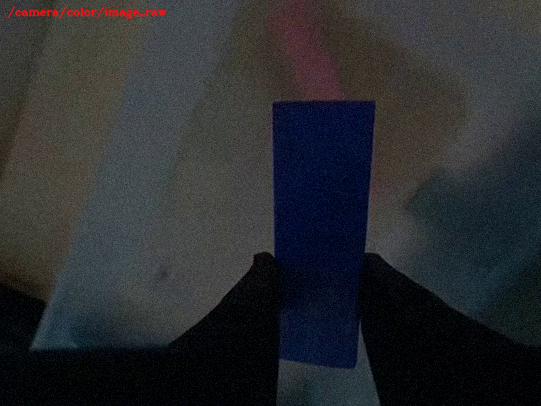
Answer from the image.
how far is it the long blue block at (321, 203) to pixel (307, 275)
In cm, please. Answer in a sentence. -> That's roughly 2.0 cm.
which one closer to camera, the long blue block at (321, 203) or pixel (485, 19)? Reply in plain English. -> The long blue block at (321, 203), by the look of it.
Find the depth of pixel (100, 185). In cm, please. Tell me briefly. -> About 18.8 cm from the camera.
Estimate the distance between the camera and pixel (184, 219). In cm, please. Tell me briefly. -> Looks like 19.3 cm.
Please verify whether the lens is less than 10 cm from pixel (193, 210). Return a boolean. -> false
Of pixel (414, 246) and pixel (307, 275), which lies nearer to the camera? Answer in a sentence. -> I'd say pixel (307, 275).
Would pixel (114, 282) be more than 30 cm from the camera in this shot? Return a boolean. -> false
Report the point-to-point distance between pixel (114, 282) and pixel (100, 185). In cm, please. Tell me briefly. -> Estimated: 5.9 cm.
